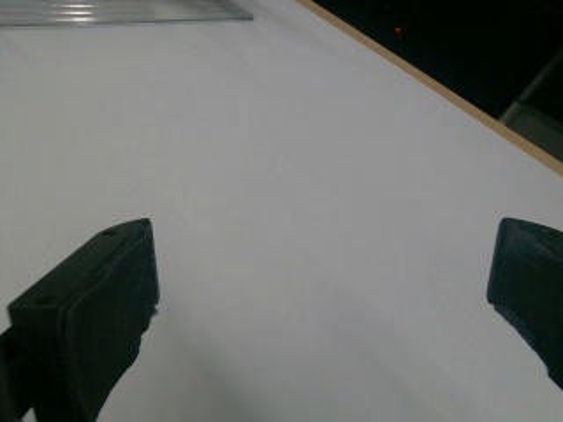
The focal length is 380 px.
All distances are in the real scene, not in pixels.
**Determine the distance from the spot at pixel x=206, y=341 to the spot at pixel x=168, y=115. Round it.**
6 inches.

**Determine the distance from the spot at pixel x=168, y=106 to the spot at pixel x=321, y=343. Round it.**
7 inches.

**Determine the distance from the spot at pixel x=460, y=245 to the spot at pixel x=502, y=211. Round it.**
3 inches.

